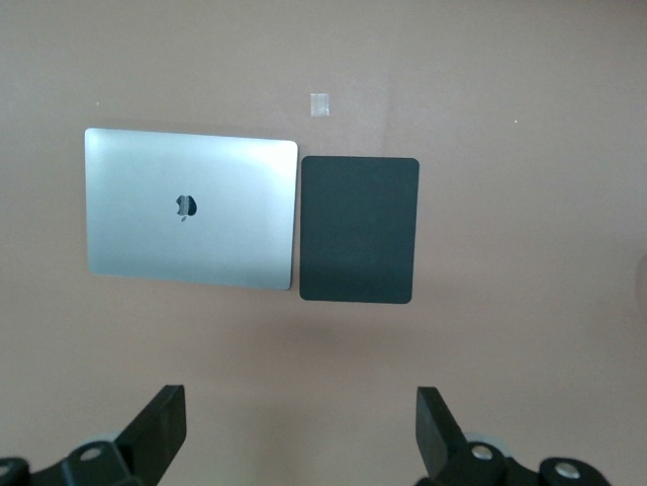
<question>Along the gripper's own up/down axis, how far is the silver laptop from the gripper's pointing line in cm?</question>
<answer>8.3 cm up.</answer>
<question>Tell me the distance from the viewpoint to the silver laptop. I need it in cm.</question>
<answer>Around 55.6 cm.</answer>
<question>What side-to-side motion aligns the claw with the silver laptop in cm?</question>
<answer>18.1 cm to the left.</answer>
